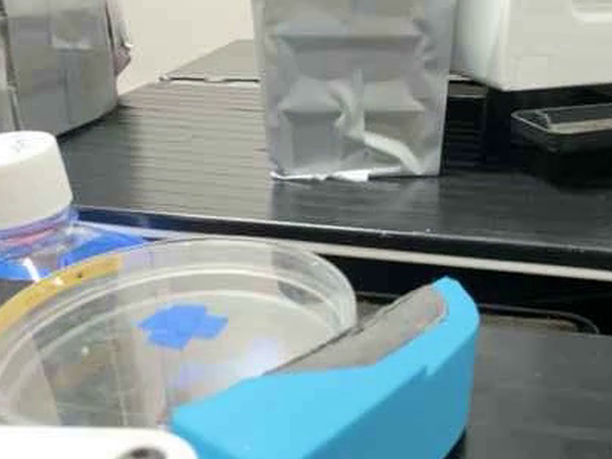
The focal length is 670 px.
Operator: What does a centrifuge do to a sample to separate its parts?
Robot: Spins it very fast
Operator: Need depth of the raised black shelf at pixel column 595, row 201 from the camera. Use a full sentence.
Robot: The distance from the camera to the raised black shelf at pixel column 595, row 201 is 30.0 cm.
Operator: What depth does the camera see point column 256, row 157 at? Use a full sentence.
Robot: Point column 256, row 157 appears at a camera distance of 38.9 cm.
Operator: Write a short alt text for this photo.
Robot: A clear round dish with blue tape on it beside a bright blue gripper part, with silver-wrapped objects on a black surface behind.
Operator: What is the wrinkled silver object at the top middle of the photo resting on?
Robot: It is resting on a black surface with a ridged texture.
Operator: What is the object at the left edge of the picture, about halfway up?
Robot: A clear bottle with a white cap
Operator: dist point column 511, row 186 to the raised black shelf at pixel column 595, row 201? Use a full sentence.
Robot: The 3D distance between point column 511, row 186 and the raised black shelf at pixel column 595, row 201 comes to 4.1 cm.
Operator: Find the depth of point column 563, row 234. Use a full sentence.
Robot: The range from the camera to point column 563, row 234 is 27.2 cm.
